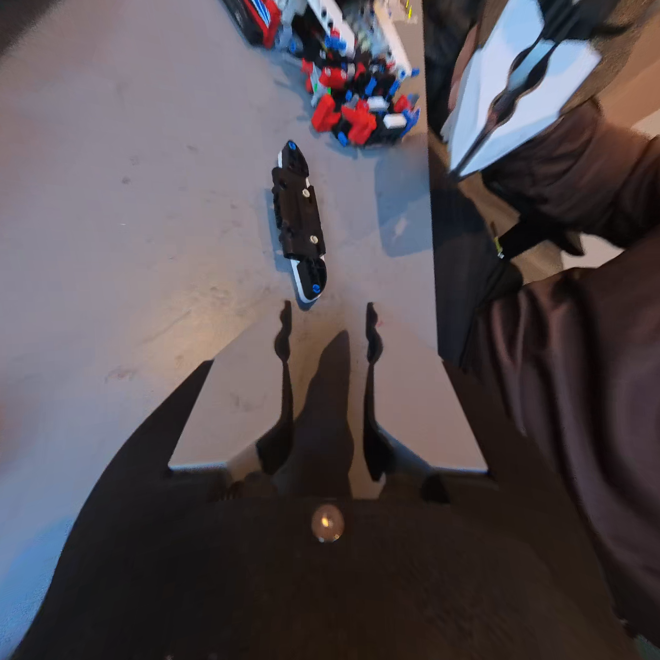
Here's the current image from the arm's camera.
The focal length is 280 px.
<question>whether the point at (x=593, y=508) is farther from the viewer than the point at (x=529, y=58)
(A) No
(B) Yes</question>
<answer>B</answer>
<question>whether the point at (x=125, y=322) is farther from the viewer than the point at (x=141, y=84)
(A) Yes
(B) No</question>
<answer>B</answer>
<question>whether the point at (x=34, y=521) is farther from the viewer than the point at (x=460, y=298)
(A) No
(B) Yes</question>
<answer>A</answer>
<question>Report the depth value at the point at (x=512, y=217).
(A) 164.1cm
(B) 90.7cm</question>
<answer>A</answer>
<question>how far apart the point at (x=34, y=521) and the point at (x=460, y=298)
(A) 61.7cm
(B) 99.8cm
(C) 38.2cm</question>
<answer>C</answer>
